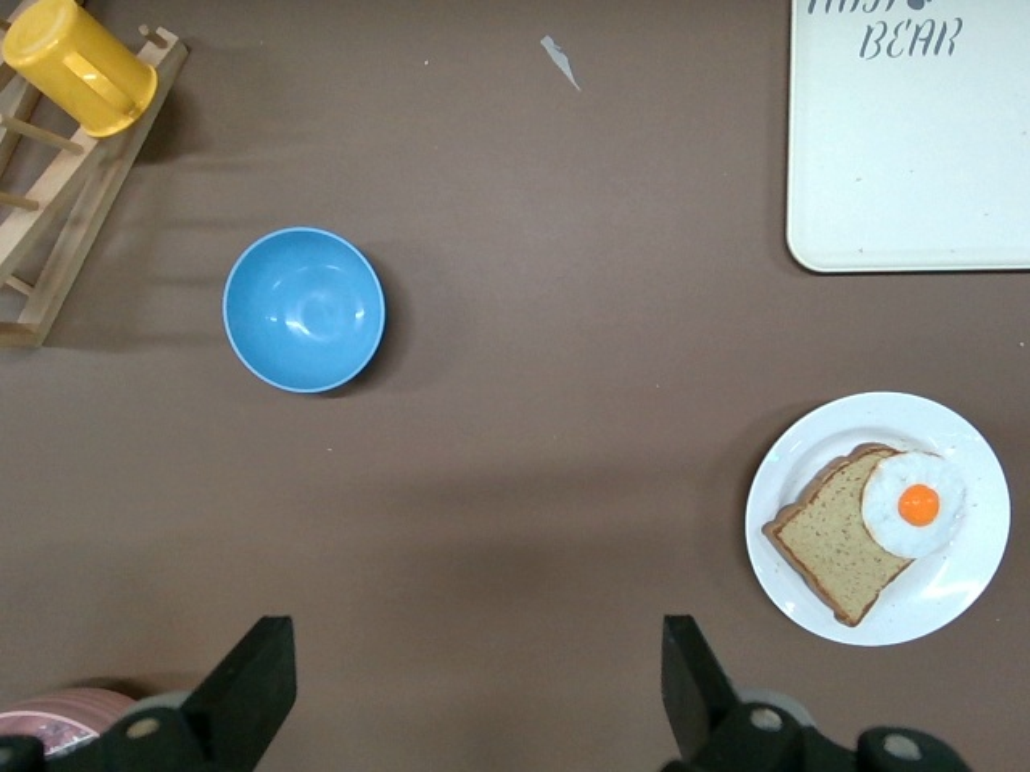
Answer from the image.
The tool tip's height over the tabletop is 39.7 centimetres.
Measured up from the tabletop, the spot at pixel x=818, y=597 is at 2.1 centimetres.
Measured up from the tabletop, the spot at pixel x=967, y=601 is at 2.3 centimetres.
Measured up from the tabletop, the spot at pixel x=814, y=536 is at 2.9 centimetres.
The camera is 55.4 centimetres above the tabletop.
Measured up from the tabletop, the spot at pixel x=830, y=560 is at 3.0 centimetres.
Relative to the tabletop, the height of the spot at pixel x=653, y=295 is 0.0 centimetres.
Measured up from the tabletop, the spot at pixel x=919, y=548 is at 3.5 centimetres.
